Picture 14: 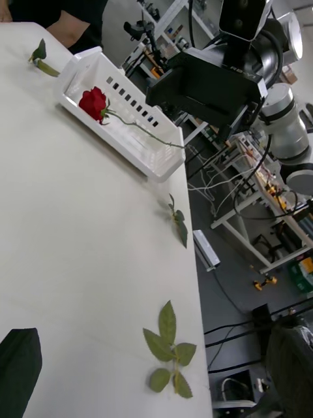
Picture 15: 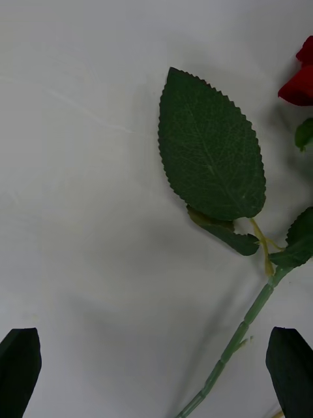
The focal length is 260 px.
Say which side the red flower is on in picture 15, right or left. Right
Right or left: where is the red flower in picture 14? Left
